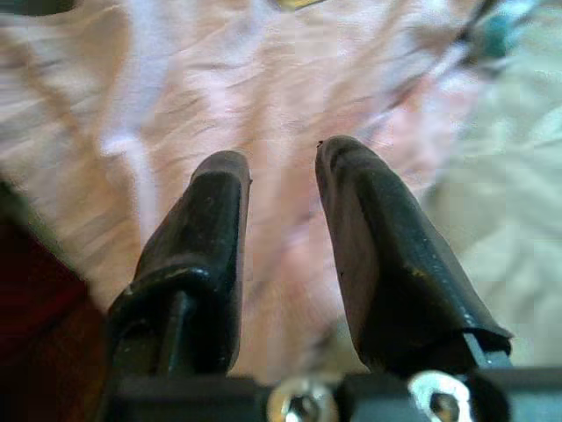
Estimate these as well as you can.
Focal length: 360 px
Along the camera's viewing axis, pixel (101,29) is 19.4 cm out.
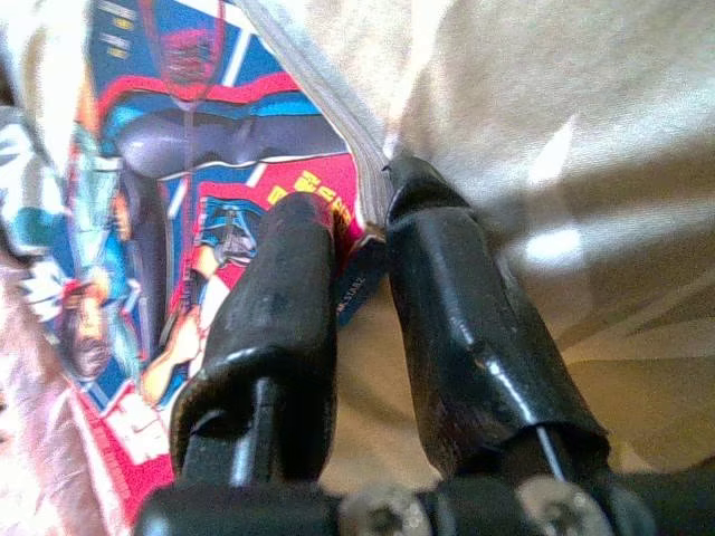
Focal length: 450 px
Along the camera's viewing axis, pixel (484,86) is 8.3 cm out.
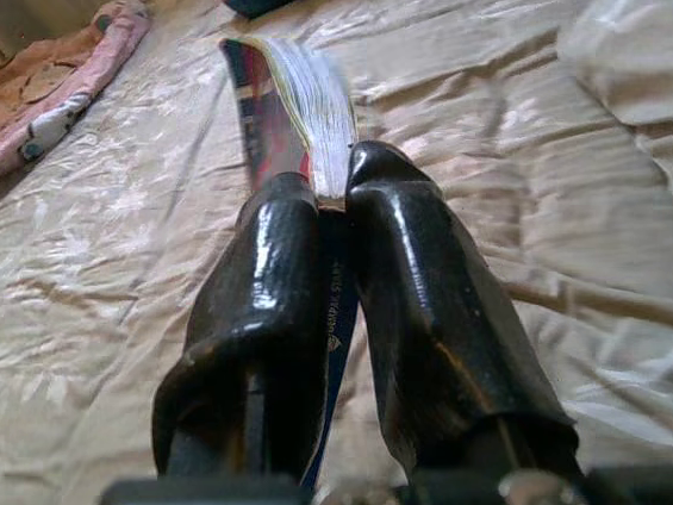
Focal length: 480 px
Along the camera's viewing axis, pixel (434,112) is 56.3 cm out.
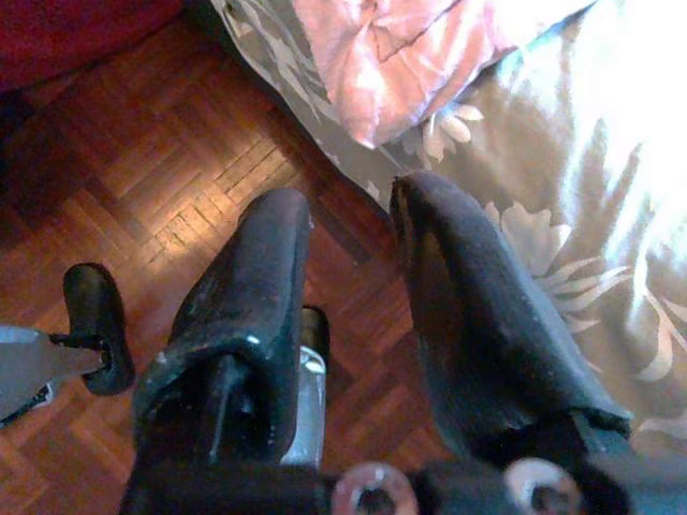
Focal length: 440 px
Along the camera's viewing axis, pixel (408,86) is 26.0 cm out.
